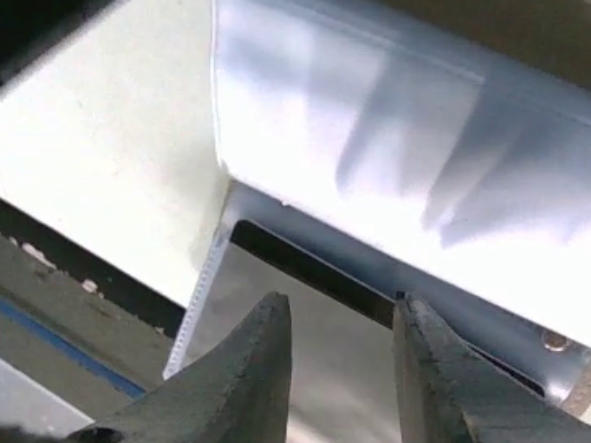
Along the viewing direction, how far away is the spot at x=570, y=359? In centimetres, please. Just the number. 15.3
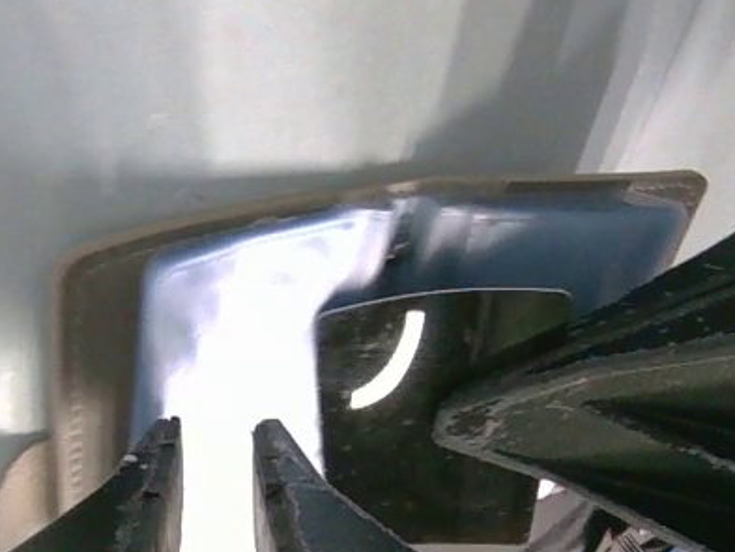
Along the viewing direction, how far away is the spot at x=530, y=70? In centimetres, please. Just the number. 18.4
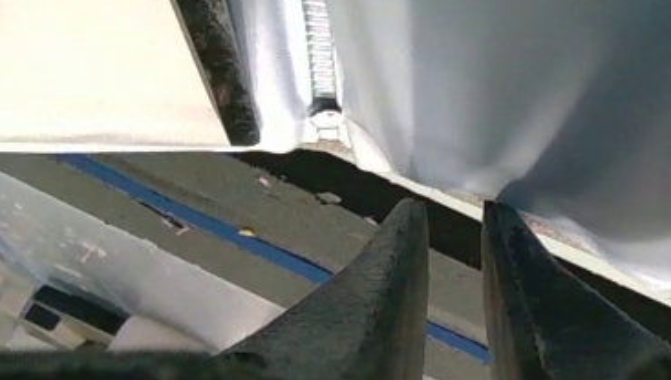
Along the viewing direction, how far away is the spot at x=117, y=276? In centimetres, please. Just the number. 42.8
